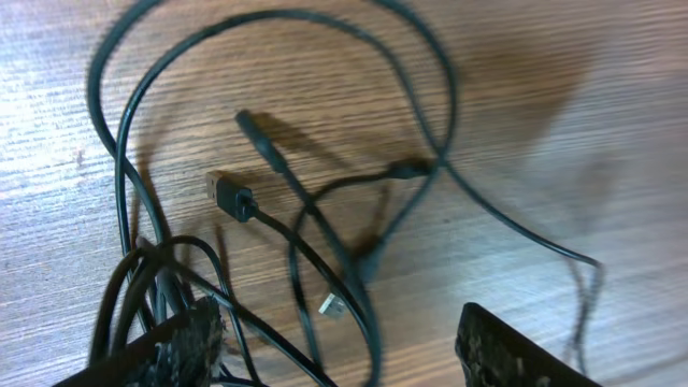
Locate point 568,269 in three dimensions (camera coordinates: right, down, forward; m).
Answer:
(0.138, 0.046, 0.214)

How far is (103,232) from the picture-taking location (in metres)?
0.155

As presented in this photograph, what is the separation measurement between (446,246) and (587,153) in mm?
98

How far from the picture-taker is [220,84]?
0.498 ft

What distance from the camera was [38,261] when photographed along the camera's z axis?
15.2 cm

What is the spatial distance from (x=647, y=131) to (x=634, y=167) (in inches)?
0.84

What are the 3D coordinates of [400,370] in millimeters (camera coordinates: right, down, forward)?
(33, 104, 205)

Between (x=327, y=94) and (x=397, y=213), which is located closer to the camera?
(x=327, y=94)

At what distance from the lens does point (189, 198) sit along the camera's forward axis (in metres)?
0.160

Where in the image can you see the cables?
(312, 208)

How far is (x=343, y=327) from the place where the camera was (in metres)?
0.191

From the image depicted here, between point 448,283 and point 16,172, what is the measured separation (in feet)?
0.694

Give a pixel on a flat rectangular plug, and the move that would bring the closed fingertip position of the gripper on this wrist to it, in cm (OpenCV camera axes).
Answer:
(223, 194), offset (-5.4, -3.4, 6.3)

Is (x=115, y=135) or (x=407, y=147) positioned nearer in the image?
(x=115, y=135)

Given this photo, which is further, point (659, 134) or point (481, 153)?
point (659, 134)

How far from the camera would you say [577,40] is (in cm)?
18.1

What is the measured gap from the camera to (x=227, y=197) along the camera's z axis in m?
0.157

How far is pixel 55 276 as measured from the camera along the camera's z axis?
0.155 metres

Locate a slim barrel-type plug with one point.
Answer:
(259, 137)

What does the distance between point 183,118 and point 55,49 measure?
5.3 cm
